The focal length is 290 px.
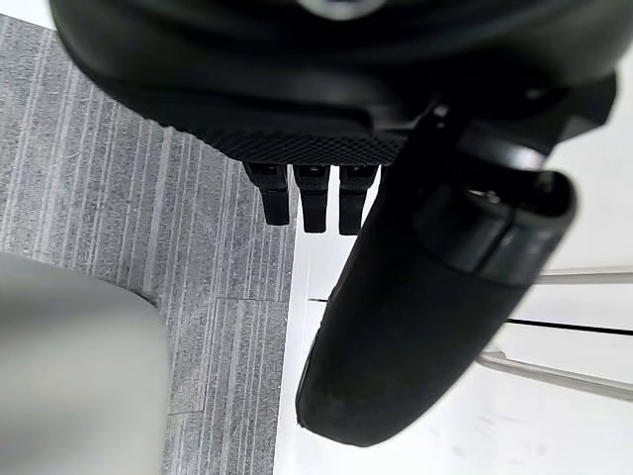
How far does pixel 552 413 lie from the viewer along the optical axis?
0.200 m

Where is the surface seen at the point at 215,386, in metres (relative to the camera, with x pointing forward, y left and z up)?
(0.580, 0.228, -0.268)

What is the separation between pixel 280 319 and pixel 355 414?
60.5 cm

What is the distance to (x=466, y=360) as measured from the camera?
6.2 cm

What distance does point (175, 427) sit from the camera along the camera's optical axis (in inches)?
21.38

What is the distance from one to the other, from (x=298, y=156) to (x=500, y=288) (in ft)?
0.196

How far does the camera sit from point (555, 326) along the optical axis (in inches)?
8.02

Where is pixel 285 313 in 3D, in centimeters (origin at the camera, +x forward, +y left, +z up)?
(65.9, 10.1, -14.0)

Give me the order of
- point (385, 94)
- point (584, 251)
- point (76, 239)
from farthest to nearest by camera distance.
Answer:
point (76, 239) → point (584, 251) → point (385, 94)

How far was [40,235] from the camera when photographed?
479 mm

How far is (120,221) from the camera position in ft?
1.746

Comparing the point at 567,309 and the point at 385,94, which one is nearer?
the point at 385,94

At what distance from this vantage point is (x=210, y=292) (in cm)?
59.1

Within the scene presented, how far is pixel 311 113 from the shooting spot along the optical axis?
0.054 meters

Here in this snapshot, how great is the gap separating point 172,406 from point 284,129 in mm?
643

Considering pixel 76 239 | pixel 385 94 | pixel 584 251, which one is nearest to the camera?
pixel 385 94

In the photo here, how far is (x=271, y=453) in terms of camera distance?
619 millimetres

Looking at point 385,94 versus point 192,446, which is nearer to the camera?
point 385,94

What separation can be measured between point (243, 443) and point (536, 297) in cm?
61.6

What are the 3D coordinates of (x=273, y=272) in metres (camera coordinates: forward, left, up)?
(0.655, 0.127, -0.049)

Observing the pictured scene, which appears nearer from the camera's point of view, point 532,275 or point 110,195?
point 532,275

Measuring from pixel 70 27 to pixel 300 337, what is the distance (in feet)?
1.925

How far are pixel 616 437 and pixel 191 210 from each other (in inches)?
25.28
